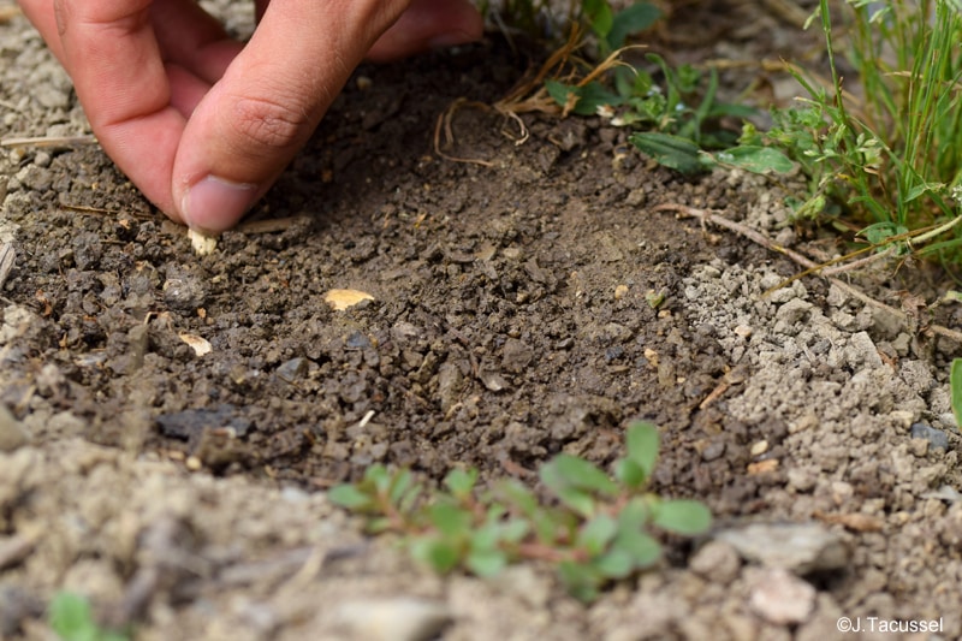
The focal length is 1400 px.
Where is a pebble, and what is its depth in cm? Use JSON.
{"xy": [788, 546], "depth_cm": 27.5}
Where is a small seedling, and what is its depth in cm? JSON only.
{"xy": [535, 523], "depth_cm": 26.4}
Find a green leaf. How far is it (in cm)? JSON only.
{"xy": [756, 159], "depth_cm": 35.3}
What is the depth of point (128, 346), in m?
0.317
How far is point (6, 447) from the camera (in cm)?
27.8
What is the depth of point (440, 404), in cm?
32.0
